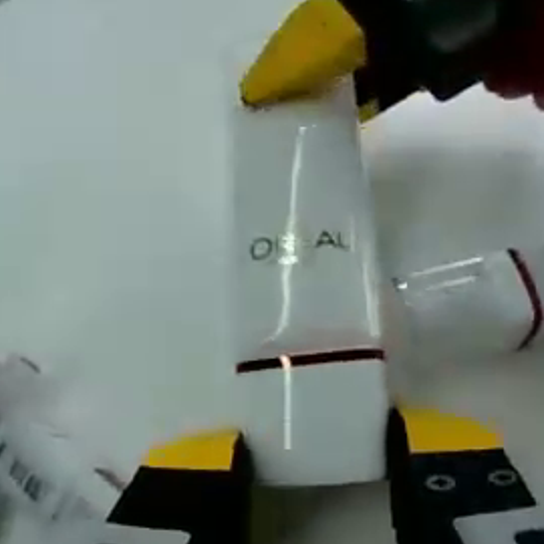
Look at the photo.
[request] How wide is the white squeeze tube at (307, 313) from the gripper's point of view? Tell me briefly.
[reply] Somewhere near 4.0 cm.
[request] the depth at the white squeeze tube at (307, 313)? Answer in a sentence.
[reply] I'd say 11.0 cm.
